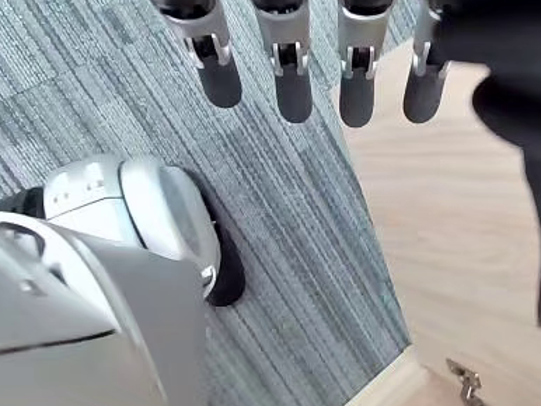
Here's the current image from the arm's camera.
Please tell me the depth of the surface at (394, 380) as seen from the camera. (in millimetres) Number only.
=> 612
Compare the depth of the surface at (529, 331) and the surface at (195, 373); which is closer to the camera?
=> surface at (195, 373)
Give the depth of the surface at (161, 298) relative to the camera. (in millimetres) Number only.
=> 176
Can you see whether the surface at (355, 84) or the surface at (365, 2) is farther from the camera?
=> surface at (355, 84)
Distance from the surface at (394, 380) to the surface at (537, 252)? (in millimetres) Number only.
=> 372
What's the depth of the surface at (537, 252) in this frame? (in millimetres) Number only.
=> 317
